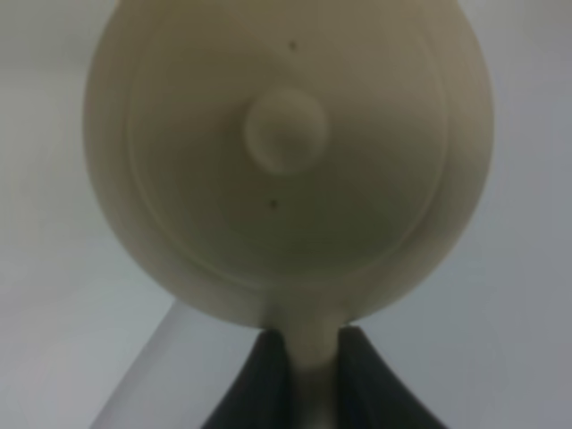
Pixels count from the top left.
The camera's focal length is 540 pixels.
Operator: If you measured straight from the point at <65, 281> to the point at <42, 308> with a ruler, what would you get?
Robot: About 2.4 cm, straight-line.
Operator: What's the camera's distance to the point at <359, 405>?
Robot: Roughly 8.6 cm.
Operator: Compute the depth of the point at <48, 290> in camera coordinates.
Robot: About 29.9 cm.
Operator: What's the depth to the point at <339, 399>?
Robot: Close to 10.6 cm.
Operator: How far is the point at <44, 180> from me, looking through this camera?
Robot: 22.9 cm.
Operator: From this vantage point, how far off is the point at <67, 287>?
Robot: Around 31.0 cm.
